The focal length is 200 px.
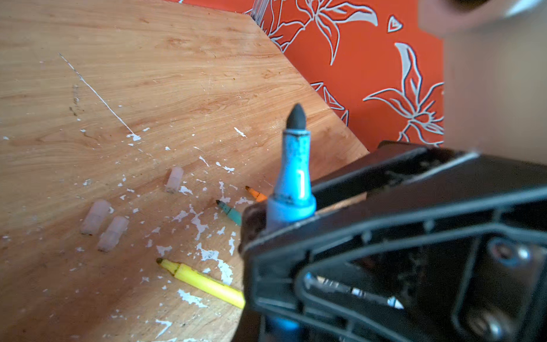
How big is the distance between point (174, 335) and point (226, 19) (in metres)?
0.739

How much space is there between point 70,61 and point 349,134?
2.085ft

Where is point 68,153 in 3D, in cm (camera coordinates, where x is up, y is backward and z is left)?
(2.0, -25.7, 25.6)

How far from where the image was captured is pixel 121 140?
294 mm

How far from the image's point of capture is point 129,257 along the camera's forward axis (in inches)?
9.24

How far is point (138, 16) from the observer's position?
17.35 inches

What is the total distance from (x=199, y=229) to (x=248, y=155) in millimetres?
160

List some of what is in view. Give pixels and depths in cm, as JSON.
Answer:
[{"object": "green pen", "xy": [230, 211], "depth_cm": 30.5}, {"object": "table", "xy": [177, 71], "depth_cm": 41.1}]

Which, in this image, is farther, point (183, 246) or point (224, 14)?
point (224, 14)

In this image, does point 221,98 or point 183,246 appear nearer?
point 183,246

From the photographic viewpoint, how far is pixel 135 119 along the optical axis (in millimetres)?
320

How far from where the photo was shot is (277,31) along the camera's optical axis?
29.92 inches

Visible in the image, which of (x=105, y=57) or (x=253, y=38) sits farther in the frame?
(x=253, y=38)

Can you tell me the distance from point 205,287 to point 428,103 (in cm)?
68.7

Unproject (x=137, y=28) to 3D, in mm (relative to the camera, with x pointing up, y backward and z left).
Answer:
(280, -420, 285)

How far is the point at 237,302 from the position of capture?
9.84 inches

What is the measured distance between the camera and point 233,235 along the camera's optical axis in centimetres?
30.0

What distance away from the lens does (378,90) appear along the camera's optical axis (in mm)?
617
